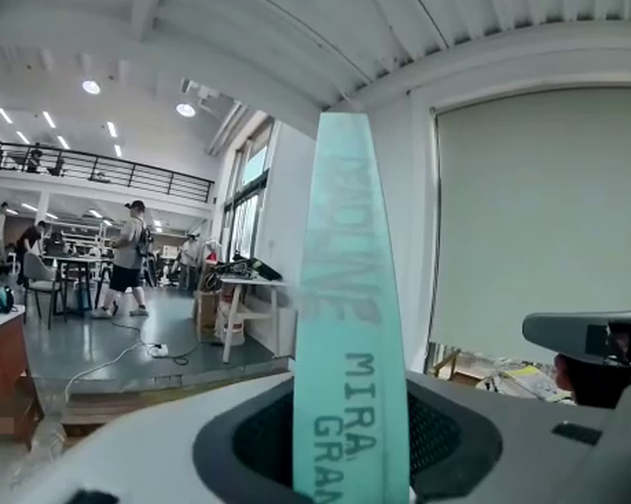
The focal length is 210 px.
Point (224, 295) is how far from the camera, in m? It's about 2.464 m away.
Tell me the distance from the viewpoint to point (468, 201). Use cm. About 115.6 cm.
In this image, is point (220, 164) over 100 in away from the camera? Yes.
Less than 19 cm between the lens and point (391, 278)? Yes.
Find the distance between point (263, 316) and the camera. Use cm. 183.6 cm from the camera.
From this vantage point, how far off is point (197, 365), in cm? Somewhere near 150.9 cm.
